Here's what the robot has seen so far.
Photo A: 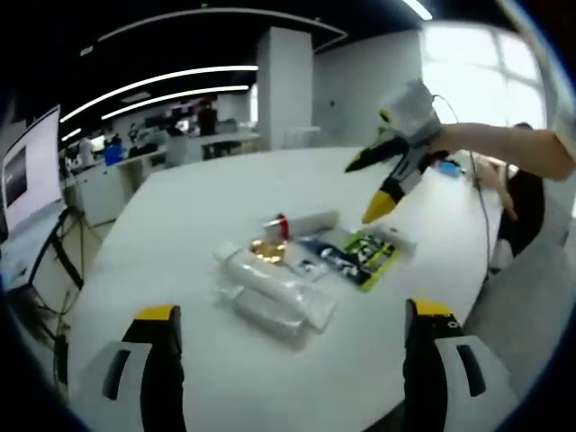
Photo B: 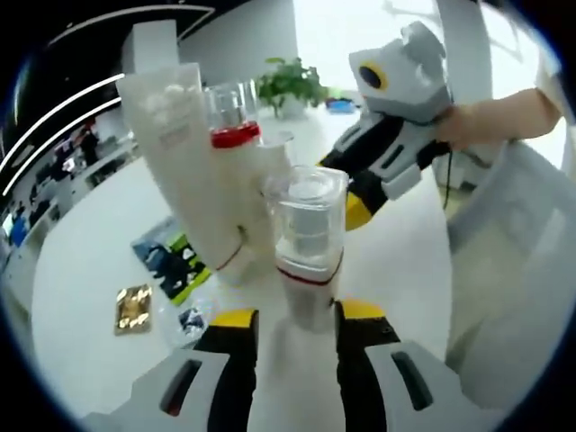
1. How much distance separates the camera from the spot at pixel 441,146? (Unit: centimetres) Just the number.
12.5
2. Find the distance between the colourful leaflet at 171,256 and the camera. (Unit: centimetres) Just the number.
19.9
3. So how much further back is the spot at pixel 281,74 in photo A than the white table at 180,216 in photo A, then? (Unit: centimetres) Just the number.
192.1
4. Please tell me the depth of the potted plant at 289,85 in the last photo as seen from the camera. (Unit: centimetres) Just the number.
73.1
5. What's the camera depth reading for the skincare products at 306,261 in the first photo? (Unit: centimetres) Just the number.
29.3
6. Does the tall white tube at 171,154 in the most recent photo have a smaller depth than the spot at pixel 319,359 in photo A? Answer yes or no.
Yes.
